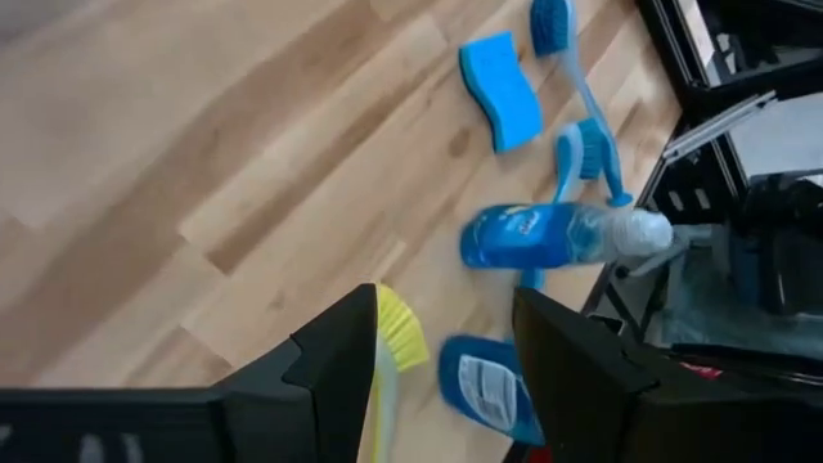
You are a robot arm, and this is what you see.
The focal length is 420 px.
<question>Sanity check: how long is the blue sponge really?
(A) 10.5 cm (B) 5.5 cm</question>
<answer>A</answer>
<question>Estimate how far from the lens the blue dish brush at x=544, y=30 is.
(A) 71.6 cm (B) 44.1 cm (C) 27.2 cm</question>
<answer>B</answer>
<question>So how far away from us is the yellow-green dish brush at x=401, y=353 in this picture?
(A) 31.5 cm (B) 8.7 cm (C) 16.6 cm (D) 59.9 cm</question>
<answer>A</answer>
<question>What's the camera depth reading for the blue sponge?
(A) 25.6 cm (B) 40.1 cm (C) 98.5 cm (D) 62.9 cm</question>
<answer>B</answer>
